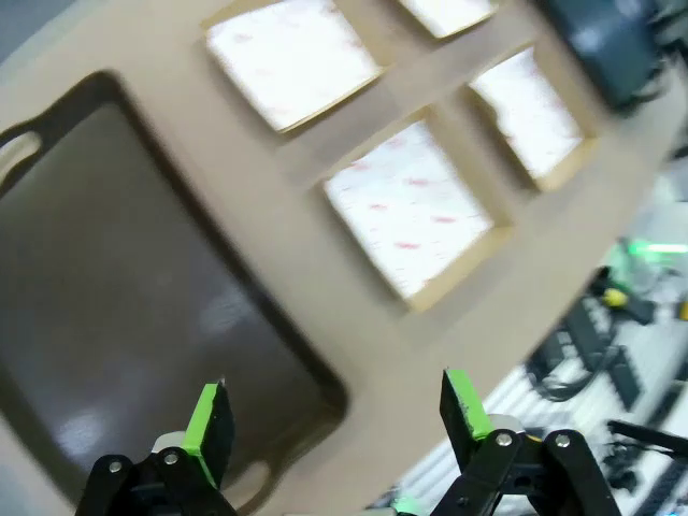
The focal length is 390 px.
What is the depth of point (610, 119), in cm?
42.2
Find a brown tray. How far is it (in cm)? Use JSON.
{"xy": [132, 305], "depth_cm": 30.0}
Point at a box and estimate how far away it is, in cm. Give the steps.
Pixel: (412, 196)
Opposite edges: (372, 137), (469, 273)
Apparent size = sqrt((469 - 372)^2 + (273 - 137)^2) = 167 px
Physical size: about 15.7 cm
Depth = focal length * physical size / apparent size = 390 * 15.7 / 167 = 36.7 cm
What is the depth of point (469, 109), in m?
0.374
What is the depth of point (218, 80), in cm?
32.7
